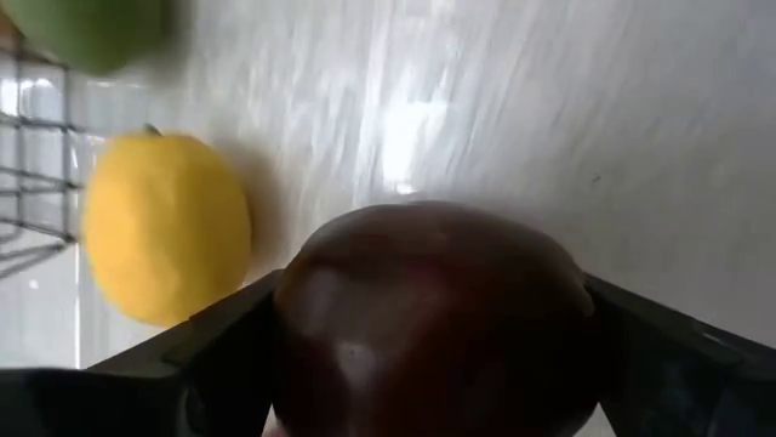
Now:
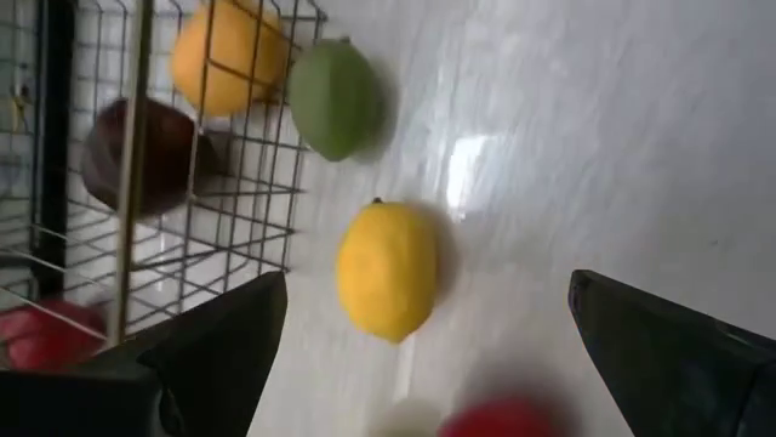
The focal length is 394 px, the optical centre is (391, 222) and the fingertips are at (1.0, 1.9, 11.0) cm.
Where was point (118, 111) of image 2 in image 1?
out of view
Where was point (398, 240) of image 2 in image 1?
[159, 185]
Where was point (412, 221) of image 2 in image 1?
[195, 159]
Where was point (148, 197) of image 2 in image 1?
out of view
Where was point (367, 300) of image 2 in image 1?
[122, 272]
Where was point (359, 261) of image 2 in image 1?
[107, 216]
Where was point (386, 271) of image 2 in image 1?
[140, 229]
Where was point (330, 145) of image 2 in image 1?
[73, 43]
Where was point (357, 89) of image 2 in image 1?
out of view
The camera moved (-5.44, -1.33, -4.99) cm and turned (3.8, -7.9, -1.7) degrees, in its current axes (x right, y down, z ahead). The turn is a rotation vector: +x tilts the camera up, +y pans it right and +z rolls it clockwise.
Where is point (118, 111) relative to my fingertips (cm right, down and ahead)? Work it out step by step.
In image 1: out of view, so can't triangulate
Estimated depth ≈ 21.9 cm
Right of the camera ≈ -15.4 cm
Down from the camera ≈ -6.3 cm
Offset = (right, down, depth) − fingertips = (-15.4, -6.3, 21.9) − (1.0, 1.9, 11.0) = (-16.4, -8.2, 10.9) cm
Is that point where the fingertips would close? no
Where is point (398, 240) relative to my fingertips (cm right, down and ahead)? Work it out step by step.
In image 1: (159, 185)
Lens distortion: small
Corrected for the turn = (159, 185) rotated by (-3.8, 7.9, 1.7) degrees = (229, 207)
Parallax in x = 229 − 398 = -169 px
Pixels from centre = 229 − 391 = -162 px
Depth = (focal length × move right − pixels from centre × move ahead) ÷ parallax = (394 × (-5.44) − (-162) × (-4.99)) ÷ (-169) = (-2143.36 − 808.38) ÷ (-169) = -2951.74 ÷ (-169) = 17.5 cm
Right of the camera = (x − centre x) × depth ÷ focal length = (398 − 391) × 17.5 ÷ 394 = 0.3 cm
Down from the camera = (y − centre y) × depth ÷ focal length = (240 − 222) × 17.5 ÷ 394 = 0.8 cm
Offset = (right, down, depth) − fingertips = (0.3, 0.8, 17.5) − (1.0, 1.9, 11.0) = (-0.7, -1.1, 6.5) cm
Is that point where the fingertips would close? no
